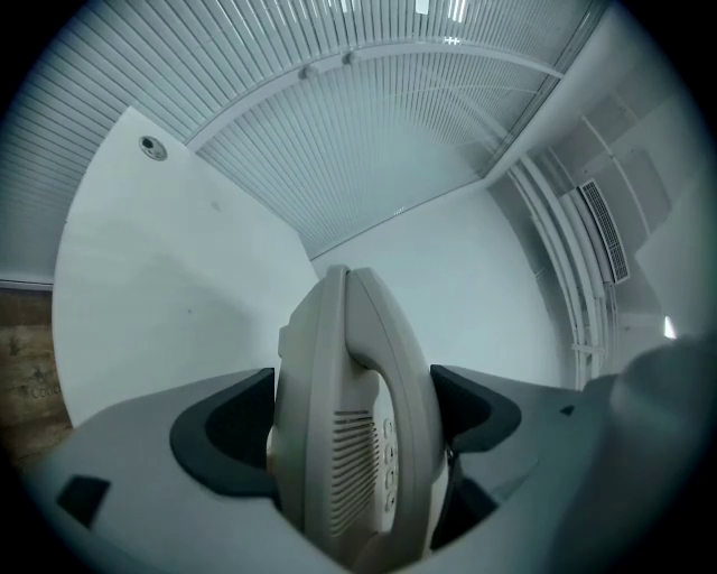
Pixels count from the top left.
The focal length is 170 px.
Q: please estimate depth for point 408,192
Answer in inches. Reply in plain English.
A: From the lens, point 408,192 is about 39.9 inches away.
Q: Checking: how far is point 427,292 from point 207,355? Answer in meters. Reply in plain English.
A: A straight line from point 427,292 to point 207,355 would be 1.374 meters long.
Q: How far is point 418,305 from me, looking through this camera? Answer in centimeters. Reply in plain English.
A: Relative to the camera, point 418,305 sits at a depth of 132.0 centimeters.
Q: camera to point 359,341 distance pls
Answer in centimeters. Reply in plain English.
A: Along the camera's viewing axis, point 359,341 is 9.6 centimeters out.
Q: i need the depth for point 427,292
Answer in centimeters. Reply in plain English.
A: Measured from the camera, point 427,292 is 131.5 centimeters away.
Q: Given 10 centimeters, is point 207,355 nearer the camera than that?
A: Nope
